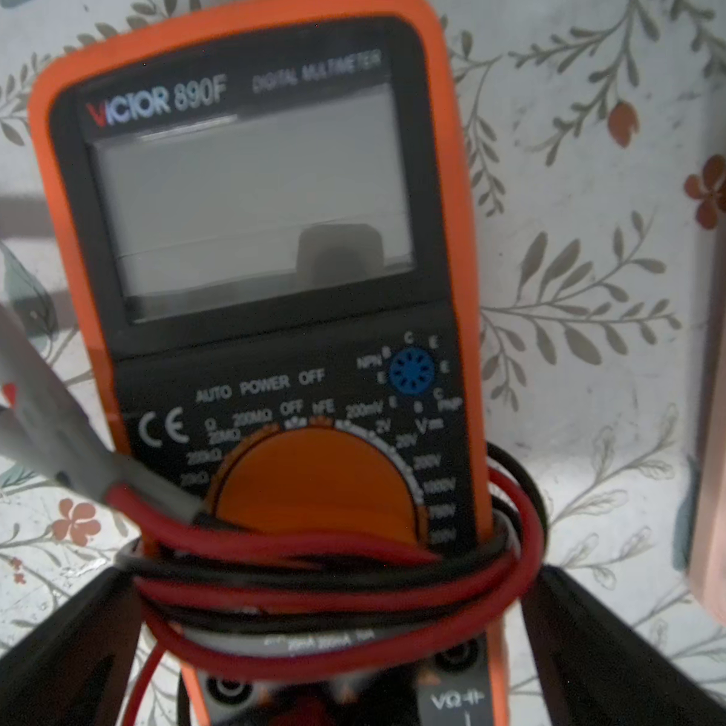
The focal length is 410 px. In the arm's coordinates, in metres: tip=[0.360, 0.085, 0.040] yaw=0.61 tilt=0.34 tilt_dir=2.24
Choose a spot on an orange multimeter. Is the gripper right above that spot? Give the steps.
Orange multimeter: pixel (277, 265)
Where the gripper would land: (341, 589)
Offset right in the image ≈ -0.012 m
Offset up in the image ≈ 0.068 m
Image right, in the arm's axes = (cos(yaw), sin(yaw)) = (cos(0.61), sin(0.61)) = (0.820, 0.573)
Image up, in the arm's axes = (-sin(yaw), cos(yaw)) = (-0.573, 0.820)
Move = offset right · image right + offset up · image up = -0.012 · (0.820, 0.573) + 0.068 · (-0.573, 0.820) = (-0.049, 0.049) m
Target = tip + move = (0.360, 0.085) + (-0.049, 0.049) = (0.311, 0.134) m
Length of the move = √((-0.049)² + 0.049²) = 0.069 m
Lined up (within 0.02 m)? 0.069 ≥ 0.02, so no
